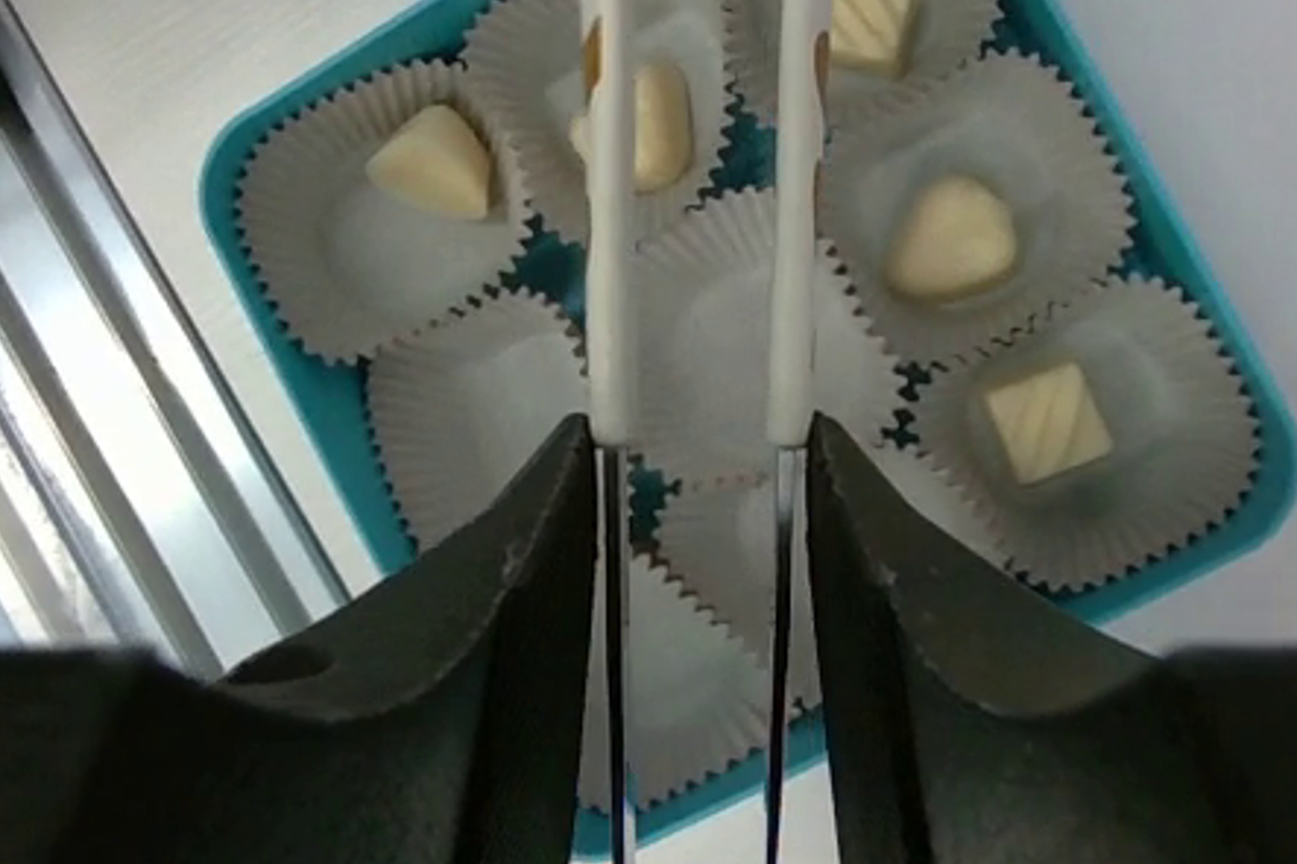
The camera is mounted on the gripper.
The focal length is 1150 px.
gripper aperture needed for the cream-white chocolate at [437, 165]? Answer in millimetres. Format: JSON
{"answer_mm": 26}

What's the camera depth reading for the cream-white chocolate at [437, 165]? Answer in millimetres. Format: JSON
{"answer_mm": 277}

